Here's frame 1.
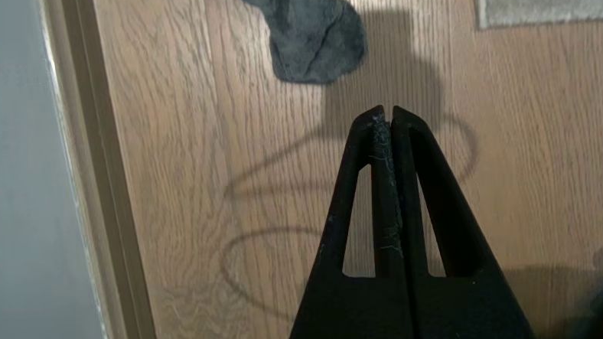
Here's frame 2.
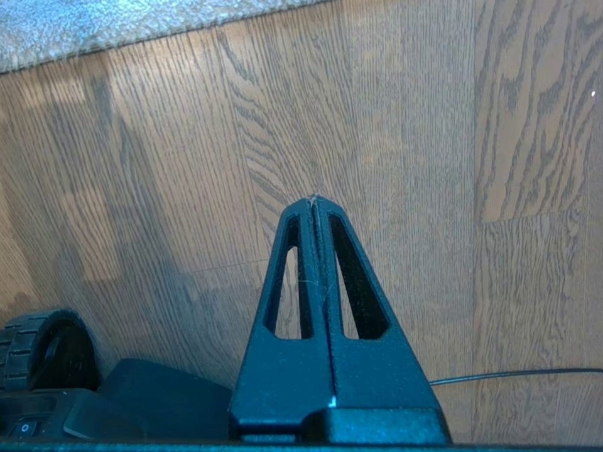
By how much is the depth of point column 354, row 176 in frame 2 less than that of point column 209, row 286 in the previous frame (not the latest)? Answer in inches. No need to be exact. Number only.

6

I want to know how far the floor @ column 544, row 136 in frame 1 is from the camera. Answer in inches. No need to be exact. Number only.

21

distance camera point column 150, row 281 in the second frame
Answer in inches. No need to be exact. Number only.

20

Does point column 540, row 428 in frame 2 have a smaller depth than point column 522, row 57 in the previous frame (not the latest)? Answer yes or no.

No.

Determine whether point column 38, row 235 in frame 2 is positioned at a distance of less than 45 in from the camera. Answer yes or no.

Yes.

